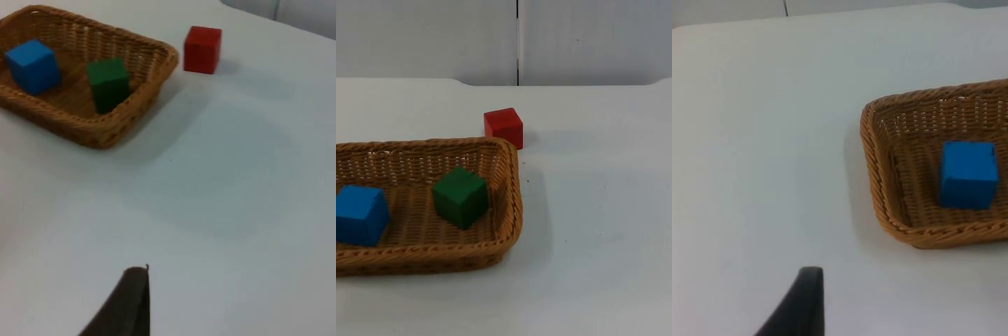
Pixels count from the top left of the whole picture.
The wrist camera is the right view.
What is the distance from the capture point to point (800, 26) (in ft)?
2.374

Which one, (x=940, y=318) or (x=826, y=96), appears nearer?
(x=940, y=318)

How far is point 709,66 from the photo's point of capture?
671 mm

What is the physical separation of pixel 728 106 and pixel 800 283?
21.04 inches

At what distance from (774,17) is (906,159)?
390 mm

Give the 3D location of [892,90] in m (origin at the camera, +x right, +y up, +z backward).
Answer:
(0.073, 0.107, -0.603)

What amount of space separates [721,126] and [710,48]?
0.615 feet

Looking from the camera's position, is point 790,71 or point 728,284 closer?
point 728,284

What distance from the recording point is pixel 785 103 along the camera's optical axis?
0.603 metres

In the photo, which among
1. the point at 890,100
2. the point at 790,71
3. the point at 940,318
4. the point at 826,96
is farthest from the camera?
the point at 790,71

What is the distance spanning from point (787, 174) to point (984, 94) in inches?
9.62

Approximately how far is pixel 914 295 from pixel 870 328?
53mm

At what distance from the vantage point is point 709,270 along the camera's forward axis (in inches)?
17.42

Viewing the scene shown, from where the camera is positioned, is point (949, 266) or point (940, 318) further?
point (949, 266)

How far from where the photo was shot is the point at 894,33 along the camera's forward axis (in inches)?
27.21

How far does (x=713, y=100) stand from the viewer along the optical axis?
617 millimetres

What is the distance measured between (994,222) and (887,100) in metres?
0.188

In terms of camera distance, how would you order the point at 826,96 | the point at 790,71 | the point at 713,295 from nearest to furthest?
the point at 713,295
the point at 826,96
the point at 790,71

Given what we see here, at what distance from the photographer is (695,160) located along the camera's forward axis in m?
0.544

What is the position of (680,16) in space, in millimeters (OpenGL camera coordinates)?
(-268, 254, -739)

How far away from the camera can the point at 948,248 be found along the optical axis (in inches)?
17.26

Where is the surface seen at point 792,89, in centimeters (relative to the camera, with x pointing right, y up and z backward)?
(-6.8, 11.1, -62.0)

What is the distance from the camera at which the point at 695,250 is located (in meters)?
0.459
